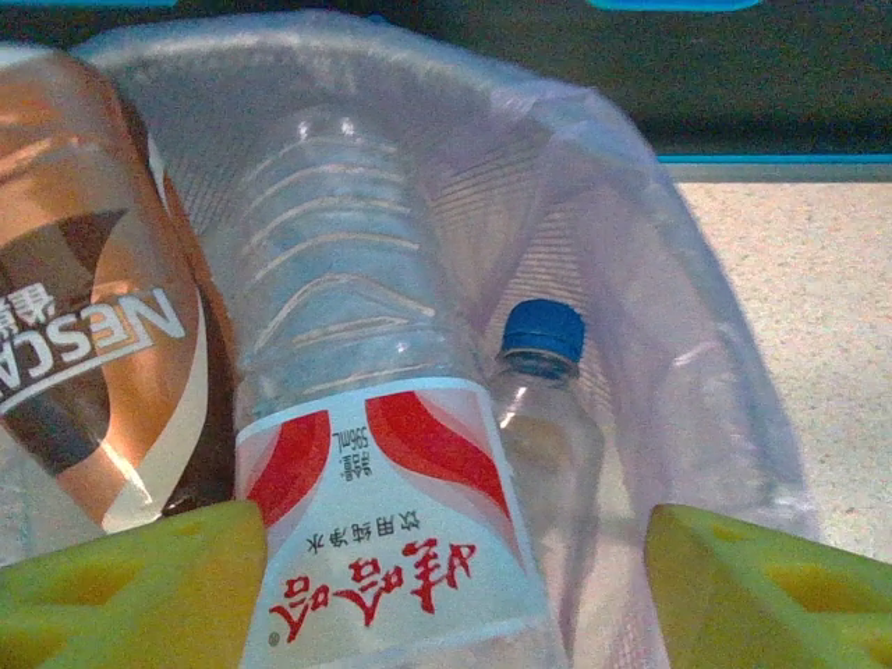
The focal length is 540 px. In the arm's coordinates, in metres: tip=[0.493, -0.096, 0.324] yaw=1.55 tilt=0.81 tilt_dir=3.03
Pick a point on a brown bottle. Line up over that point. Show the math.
Brown bottle: at (96, 361)
Going straight down, the gripper lands at: (452, 532)
Gap right in the picture ≈ -0.074 m
Gap up in the picture ≈ 0.032 m
Picture right, in the arm's axes = (cos(yaw), sin(yaw)) = (cos(1.55), sin(1.55)) = (0.021, 1.000)
Picture up, in the arm's axes = (-sin(yaw), cos(yaw)) = (-1.000, 0.021)
Move = gap right × picture right + gap up × picture up = -0.074 × (0.021, 1.000) + 0.032 × (-1.000, 0.021) = (-0.034, -0.073) m
Goal = tip + move = (0.493, -0.096) + (-0.034, -0.073) = (0.459, -0.169) m
Length of the move = √((-0.034)² + (-0.073)²) = 0.081 m
Lined up to begin with (within 0.02 m)? 0.081 ≥ 0.02, so no
